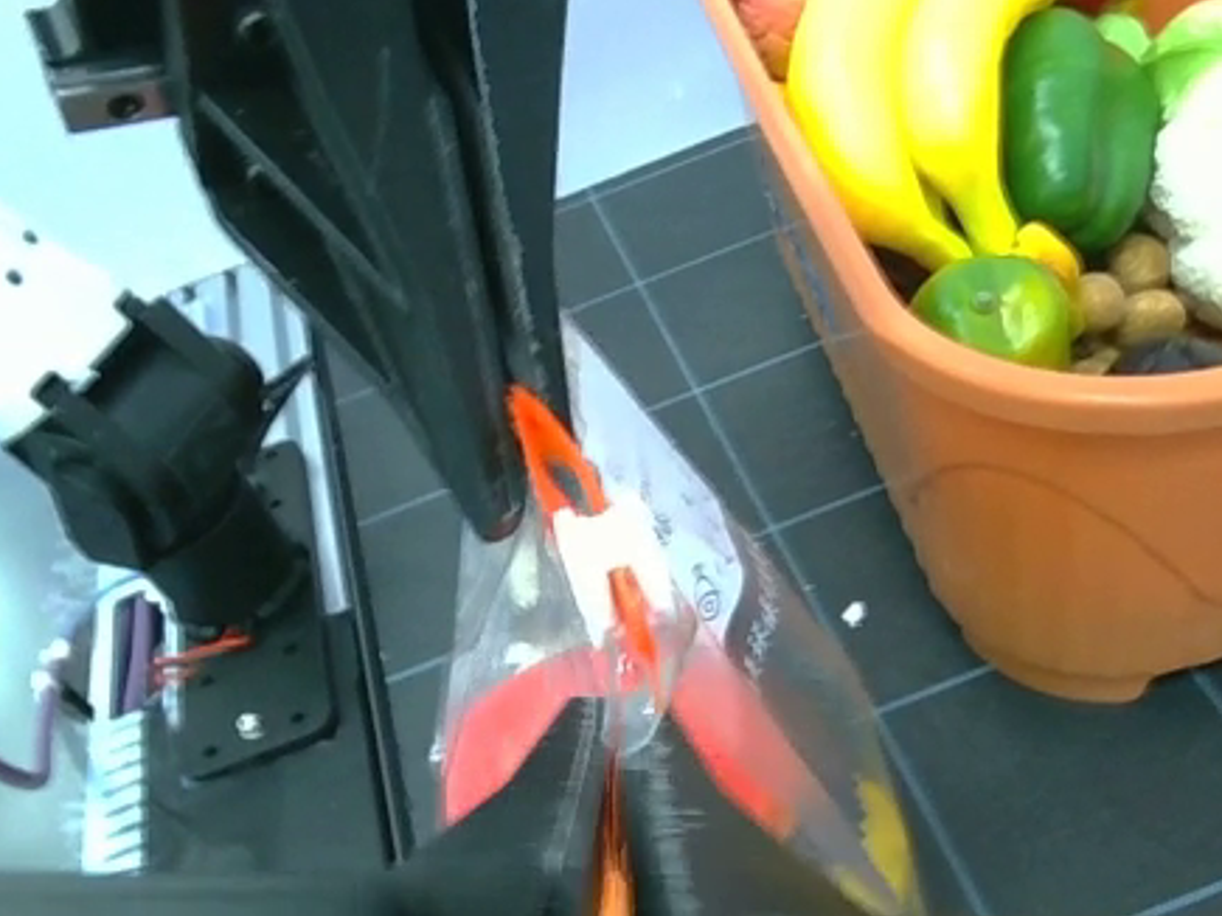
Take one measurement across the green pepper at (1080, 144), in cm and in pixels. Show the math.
Actual span ≈ 8.7 cm
Edge pixels: (1080, 15), (1080, 248)
Span in pixels = 248 - 15 = 233 px
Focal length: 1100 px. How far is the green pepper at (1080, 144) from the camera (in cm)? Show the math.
Distance from the camera = focal length * actual span / span in pixels = 1100 * 8.7 / 233 = 41.1 cm
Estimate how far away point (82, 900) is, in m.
0.034
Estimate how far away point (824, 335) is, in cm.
48.7
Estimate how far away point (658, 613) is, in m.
0.118
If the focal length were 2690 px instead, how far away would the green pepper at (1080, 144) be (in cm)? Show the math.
Distance from the camera = focal length * actual span / span in pixels = 2690 * 8.7 / 233 = 100.4 cm
